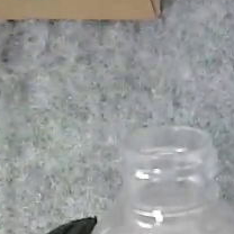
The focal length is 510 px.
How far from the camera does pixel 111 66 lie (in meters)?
0.196

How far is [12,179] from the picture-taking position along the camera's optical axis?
198mm

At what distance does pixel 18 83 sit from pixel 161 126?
0.190ft

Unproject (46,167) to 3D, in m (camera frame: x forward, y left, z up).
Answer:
(0.196, 0.026, -0.019)

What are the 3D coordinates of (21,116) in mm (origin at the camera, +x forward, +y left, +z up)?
(201, 36, 0)

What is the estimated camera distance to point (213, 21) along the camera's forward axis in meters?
0.190

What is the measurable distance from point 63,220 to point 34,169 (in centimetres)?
2.2

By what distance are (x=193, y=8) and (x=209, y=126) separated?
0.148ft

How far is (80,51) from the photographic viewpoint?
0.652 feet

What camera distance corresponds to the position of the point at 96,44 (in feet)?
0.649

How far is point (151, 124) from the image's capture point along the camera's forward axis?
0.189 m

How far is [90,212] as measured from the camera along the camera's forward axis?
0.190 m

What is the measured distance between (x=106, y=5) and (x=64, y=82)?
3.6 centimetres

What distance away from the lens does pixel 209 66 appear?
18.8 cm

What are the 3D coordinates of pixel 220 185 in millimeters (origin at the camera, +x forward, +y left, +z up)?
(181, -37, -25)

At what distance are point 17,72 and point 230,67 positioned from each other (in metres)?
0.081

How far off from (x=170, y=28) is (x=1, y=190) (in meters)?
0.088

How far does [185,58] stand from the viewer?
19.1 cm
